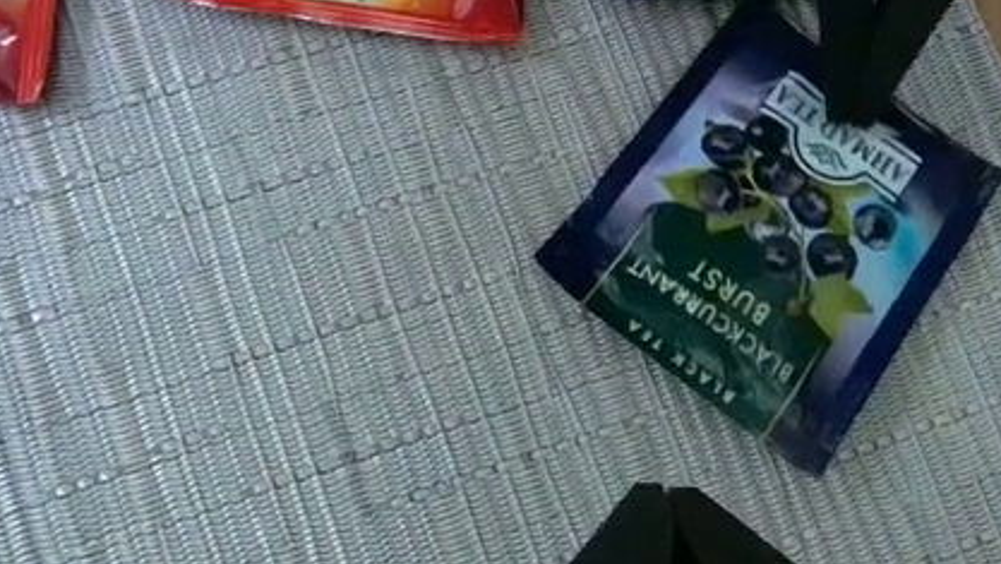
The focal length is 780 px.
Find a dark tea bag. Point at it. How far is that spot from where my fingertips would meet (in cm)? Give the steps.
Where the fingertips would meet: at (681, 530), depth ≈ 11.0 cm
Dark tea bag: at (764, 234), depth ≈ 14.8 cm
Forward = object depth − fingertip depth = 14.8 − 11.0 = 3.8 cm
Right of the fingertips ≈ 1.9 cm
Down from the fingertips ≈ -5.0 cm
Straight-line distance = √(forward² + right² + down²) = √(3.8² + 1.9² + (-5.0)²) = 6.6 cm
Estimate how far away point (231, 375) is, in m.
0.141
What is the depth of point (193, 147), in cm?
14.6
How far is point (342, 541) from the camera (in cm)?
13.9
